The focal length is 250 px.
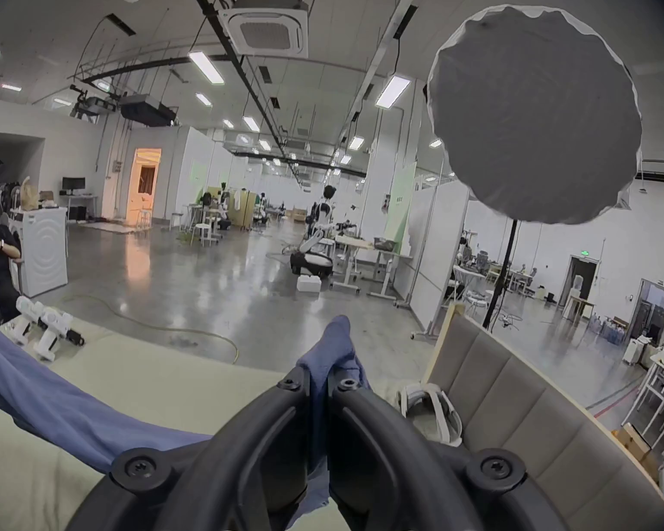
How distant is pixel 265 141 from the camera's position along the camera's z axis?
22.450 feet

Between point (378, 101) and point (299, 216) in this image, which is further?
point (299, 216)

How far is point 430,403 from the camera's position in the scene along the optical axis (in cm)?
73.4

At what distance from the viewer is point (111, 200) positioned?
4.927 m

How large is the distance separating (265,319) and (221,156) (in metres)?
6.171

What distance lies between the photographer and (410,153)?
17.900ft

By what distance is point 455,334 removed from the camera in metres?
0.839

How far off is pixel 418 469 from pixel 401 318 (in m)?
3.213

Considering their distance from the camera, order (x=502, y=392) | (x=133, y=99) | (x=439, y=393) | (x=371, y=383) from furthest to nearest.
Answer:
(x=133, y=99)
(x=371, y=383)
(x=439, y=393)
(x=502, y=392)

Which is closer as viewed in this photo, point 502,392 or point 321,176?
point 502,392

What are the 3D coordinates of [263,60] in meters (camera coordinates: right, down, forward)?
(-1.624, -5.162, 4.584)

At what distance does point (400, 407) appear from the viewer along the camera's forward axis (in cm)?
75.5

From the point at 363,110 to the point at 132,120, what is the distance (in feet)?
21.148

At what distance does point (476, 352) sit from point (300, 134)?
8.089 m

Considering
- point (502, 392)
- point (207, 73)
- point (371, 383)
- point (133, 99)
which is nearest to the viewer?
point (502, 392)

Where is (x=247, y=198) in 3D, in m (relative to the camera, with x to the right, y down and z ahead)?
(-2.340, -1.898, 6.458)

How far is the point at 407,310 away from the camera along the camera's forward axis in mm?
3403

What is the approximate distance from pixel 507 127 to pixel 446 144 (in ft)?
0.800

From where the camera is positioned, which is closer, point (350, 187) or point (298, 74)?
point (298, 74)

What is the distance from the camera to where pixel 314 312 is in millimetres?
2748

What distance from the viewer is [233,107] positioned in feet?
19.487

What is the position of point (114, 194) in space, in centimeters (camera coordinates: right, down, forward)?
(-620.2, -210.1, 502.3)

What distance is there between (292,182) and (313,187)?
62.8 cm
